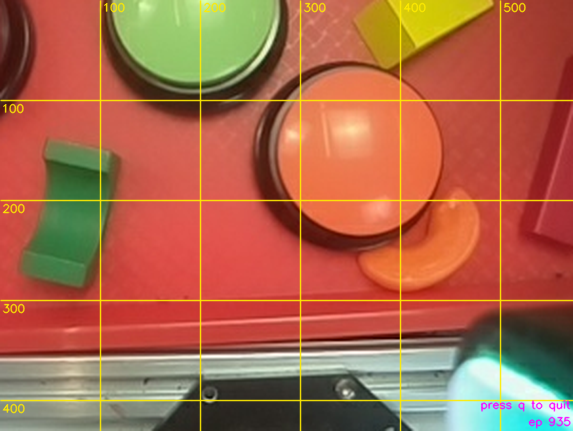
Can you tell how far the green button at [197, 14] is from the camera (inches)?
10.5 in.
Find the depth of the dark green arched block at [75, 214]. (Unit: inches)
10.7 in.
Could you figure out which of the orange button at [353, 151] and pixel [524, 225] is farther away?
Pixel [524, 225].
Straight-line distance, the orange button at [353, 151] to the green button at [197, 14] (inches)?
3.5 in.
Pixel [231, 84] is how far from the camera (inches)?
10.9 in.
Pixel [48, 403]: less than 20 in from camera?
Yes.
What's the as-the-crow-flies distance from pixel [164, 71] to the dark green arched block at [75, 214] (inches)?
2.9 in.
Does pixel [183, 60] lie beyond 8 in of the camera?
Yes.
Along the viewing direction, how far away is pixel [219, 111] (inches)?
11.6 in.
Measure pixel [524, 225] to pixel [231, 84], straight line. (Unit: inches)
6.1 in.
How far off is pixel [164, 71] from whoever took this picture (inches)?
10.5 in.
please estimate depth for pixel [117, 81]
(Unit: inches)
11.4 in.
